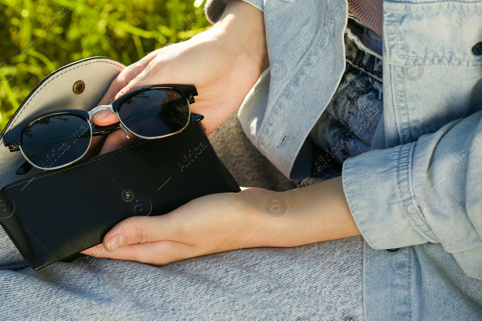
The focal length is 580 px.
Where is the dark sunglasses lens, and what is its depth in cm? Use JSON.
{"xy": [56, 140], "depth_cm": 41.8}
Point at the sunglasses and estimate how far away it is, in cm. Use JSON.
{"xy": [80, 127], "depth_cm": 42.9}
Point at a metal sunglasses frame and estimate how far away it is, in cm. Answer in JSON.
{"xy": [98, 130], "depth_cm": 43.9}
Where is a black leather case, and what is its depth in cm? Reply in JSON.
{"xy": [101, 189], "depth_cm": 40.5}
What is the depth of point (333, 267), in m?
0.399
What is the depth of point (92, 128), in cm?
43.8
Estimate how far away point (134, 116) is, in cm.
44.1
